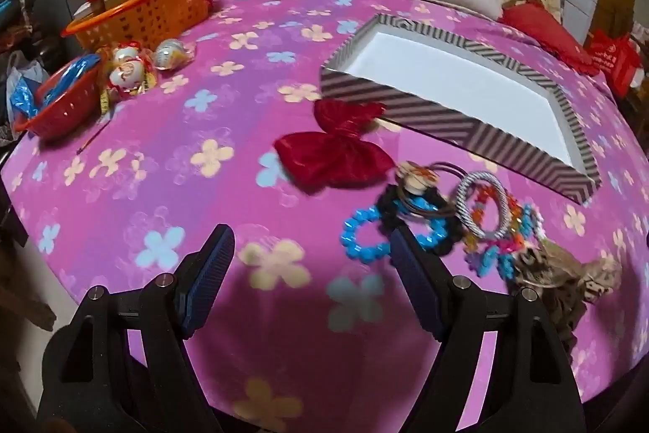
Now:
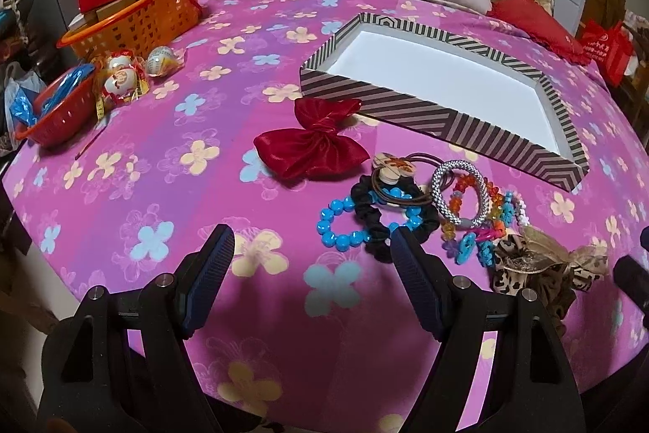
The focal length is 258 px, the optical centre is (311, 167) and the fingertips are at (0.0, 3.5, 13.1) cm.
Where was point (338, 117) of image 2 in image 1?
[361, 121]
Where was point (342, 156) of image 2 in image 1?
[366, 164]
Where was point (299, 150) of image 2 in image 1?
[322, 155]
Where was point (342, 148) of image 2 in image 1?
[366, 155]
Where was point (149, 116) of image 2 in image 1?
[157, 111]
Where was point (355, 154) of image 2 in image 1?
[380, 161]
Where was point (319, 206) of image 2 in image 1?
[343, 216]
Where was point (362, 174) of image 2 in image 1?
[388, 183]
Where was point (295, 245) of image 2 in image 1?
[317, 256]
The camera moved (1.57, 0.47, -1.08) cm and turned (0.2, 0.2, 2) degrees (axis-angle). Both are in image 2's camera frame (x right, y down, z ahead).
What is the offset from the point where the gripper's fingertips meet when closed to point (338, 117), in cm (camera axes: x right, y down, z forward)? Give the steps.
Match in image 1: (361, 121)
Lens distortion: small
Without the rotation = (361, 121) rotated by (-0.2, -0.2, -2) degrees = (358, 120)
Disparity in x = 358 - 338 = 20 px
Pixels from centre = 358 - 311 = 47 px
Depth = (focal length * move right - pixels from centre * move ahead) / disparity = (258 * 1.57 - 47 * (-1.08)) / 20 = (405.06 - (-50.76)) / 20 = 455.82 / 20 = 22.8 cm
Right of the camera = (x - centre x) * depth / focal length = (338 - 311) * 22.8 / 258 = 2.4 cm
Down from the camera = (y - centre y) * depth / focal length = (117 - 167) * 22.8 / 258 = -4.4 cm
From the fingertips = (right, down, depth) - fingertips = (2.4, -4.4, 22.8) - (0.0, 3.5, 13.1) = (2.4, -7.9, 9.7) cm
Is that point where the fingertips would close? no
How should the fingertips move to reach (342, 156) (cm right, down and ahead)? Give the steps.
Match in image 1: (366, 164)
Lens distortion: small
Without the rotation = (366, 164) rotated by (-0.2, -0.2, -2) degrees = (365, 163)
Disparity in x = 365 - 342 = 23 px
Pixels from centre = 365 - 311 = 54 px
Depth = (focal length * move right - pixels from centre * move ahead) / disparity = (258 * 1.57 - 54 * (-1.08)) / 23 = (405.06 - (-58.32)) / 23 = 463.38 / 23 = 20.1 cm
Right of the camera = (x - centre x) * depth / focal length = (342 - 311) * 20.1 / 258 = 2.4 cm
Down from the camera = (y - centre y) * depth / focal length = (156 - 167) * 20.1 / 258 = -0.9 cm
From the fingertips = (right, down, depth) - fingertips = (2.4, -0.9, 20.1) - (0.0, 3.5, 13.1) = (2.4, -4.4, 7.0) cm
Is that point where the fingertips would close? no
